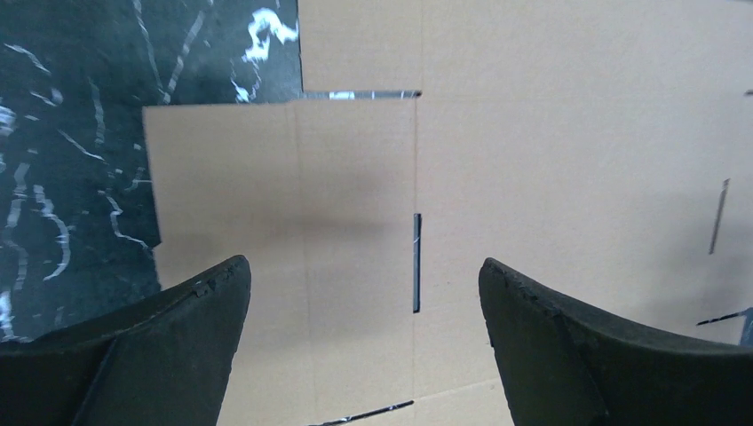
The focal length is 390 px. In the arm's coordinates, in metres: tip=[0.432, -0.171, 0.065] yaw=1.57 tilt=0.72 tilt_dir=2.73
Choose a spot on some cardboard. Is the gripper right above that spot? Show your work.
Cardboard: at (560, 154)
Spot straight below the gripper: (331, 229)
Offset right in the picture ≈ 0.142 m
Offset up in the picture ≈ 0.035 m
Picture right, in the arm's axes = (cos(yaw), sin(yaw)) = (cos(1.57), sin(1.57)) = (0.001, 1.000)
Picture up, in the arm's axes = (-sin(yaw), cos(yaw)) = (-1.000, 0.001)
Move = offset right · picture right + offset up · picture up = 0.142 · (0.001, 1.000) + 0.035 · (-1.000, 0.001) = (-0.035, 0.142) m
Target = tip + move = (0.432, -0.171) + (-0.035, 0.142) = (0.397, -0.029) m
Distance to move = √((-0.035)² + 0.142²) = 0.146 m
Lined up (within 0.02 m)? 0.146 ≥ 0.02, so no
